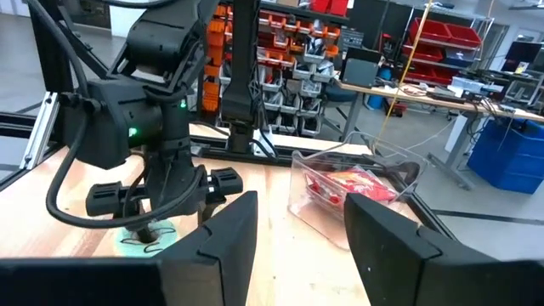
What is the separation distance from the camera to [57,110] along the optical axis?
1.731ft

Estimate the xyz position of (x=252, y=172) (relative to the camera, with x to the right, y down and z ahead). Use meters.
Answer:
(-0.047, 0.039, 0.599)

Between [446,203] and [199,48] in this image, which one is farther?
[446,203]

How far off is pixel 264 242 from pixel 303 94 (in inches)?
74.93

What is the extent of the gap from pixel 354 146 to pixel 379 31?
4308 millimetres

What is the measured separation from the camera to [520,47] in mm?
4313

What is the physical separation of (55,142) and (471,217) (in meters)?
2.74

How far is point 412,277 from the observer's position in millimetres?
61

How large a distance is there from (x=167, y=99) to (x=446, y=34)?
485.6 cm

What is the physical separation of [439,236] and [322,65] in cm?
214.4

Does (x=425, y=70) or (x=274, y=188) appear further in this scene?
(x=425, y=70)

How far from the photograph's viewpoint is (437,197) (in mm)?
2433

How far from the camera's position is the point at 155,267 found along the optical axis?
0.03m

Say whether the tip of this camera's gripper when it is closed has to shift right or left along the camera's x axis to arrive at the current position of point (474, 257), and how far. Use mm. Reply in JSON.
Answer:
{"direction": "right", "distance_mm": 33}

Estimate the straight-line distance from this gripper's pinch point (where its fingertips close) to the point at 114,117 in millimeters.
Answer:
190

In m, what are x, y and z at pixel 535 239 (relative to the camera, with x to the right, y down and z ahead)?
(2.015, 0.656, 2.069)

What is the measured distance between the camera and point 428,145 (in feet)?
11.38

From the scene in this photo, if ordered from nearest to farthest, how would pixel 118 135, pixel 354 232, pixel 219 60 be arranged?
1. pixel 354 232
2. pixel 118 135
3. pixel 219 60

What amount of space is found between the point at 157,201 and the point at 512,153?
3441mm

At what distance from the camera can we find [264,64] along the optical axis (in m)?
2.05

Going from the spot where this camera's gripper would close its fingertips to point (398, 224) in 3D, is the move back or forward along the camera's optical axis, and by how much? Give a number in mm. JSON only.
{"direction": "back", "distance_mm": 36}

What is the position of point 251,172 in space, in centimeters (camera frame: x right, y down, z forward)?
(-4.9, 3.9, 59.9)

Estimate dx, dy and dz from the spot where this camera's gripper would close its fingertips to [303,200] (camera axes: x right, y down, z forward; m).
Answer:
(0.045, 0.068, 0.402)

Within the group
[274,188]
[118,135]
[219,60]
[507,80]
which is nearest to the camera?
[118,135]

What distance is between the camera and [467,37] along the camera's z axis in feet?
13.17

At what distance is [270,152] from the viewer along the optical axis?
65.4 cm

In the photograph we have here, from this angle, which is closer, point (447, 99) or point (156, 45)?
point (156, 45)
